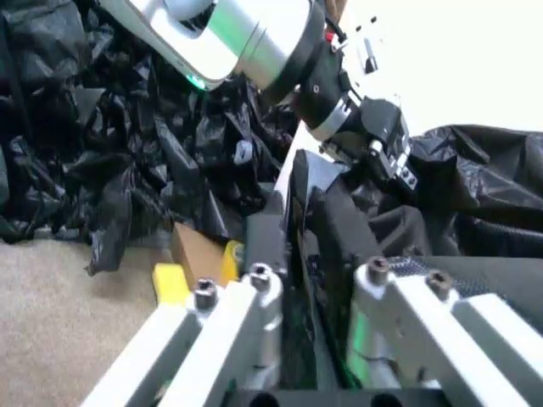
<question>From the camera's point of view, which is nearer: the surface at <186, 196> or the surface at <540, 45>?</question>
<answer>surface at <540, 45></answer>
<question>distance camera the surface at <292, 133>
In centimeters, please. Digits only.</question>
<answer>97.2</answer>
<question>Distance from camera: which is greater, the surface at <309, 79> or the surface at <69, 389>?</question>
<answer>surface at <69, 389></answer>
